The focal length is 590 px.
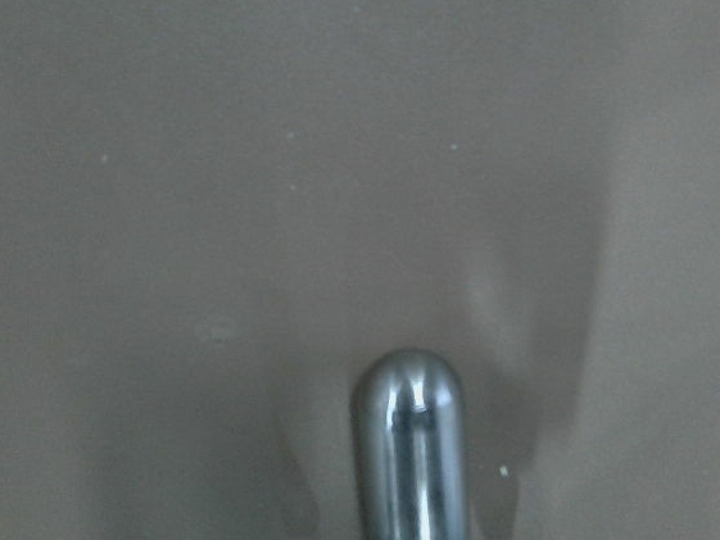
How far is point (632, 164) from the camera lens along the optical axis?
0.441 ft

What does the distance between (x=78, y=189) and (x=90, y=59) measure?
2.7cm

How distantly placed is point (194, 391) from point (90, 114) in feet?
0.22

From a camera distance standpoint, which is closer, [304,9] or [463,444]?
[304,9]

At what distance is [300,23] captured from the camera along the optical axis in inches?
4.80

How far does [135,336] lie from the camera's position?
139 millimetres

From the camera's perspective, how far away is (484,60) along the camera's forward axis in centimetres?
12.6

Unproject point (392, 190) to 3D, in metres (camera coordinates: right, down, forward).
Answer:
(0.007, -0.018, 0.133)

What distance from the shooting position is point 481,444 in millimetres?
153

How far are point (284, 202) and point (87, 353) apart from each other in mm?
58

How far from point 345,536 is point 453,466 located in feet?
0.13

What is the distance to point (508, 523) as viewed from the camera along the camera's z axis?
161mm

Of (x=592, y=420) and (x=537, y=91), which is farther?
(x=592, y=420)

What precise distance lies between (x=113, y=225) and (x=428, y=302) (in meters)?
0.07

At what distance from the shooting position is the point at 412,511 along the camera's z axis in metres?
0.14

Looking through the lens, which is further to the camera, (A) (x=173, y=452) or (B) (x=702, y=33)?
(A) (x=173, y=452)

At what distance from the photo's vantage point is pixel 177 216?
0.433 feet

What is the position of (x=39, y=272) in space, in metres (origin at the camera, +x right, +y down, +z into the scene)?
(-0.071, 0.001, 0.134)

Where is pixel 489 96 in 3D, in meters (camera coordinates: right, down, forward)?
(0.028, -0.038, 0.128)

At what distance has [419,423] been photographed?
5.45 inches

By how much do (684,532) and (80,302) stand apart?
0.17 meters
